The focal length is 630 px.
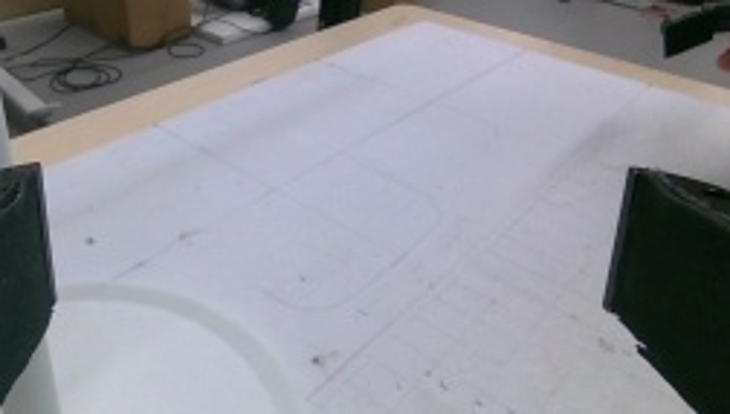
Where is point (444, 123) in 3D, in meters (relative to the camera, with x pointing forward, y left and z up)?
(0.533, -0.064, 0.070)

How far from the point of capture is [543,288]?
0.373m

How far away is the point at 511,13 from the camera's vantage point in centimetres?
300.1

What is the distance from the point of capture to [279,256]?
36.6 centimetres

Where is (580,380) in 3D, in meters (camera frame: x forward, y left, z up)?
(0.321, -0.099, -0.081)

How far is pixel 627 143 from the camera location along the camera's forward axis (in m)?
0.538

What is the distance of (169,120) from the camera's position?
48.9cm

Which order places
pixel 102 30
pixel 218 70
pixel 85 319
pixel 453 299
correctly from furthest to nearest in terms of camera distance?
pixel 102 30, pixel 218 70, pixel 453 299, pixel 85 319

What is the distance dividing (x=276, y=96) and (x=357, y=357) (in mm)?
295

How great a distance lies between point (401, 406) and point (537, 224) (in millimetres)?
180

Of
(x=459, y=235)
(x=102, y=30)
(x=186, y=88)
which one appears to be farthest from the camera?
(x=102, y=30)

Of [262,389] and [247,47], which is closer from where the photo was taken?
[262,389]

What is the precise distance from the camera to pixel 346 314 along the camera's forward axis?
33.6 centimetres

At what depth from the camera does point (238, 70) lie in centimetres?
58.7

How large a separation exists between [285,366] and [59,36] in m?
2.417

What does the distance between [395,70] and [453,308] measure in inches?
12.96

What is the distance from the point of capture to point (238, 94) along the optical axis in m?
0.539

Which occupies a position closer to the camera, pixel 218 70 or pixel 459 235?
pixel 459 235

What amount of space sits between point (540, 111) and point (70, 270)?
0.415 meters

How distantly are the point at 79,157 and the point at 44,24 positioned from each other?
2343 mm

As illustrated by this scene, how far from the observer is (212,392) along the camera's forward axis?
0.888 feet

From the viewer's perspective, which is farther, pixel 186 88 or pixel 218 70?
pixel 218 70

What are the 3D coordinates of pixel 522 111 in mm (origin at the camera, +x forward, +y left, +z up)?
(571, -135, 85)
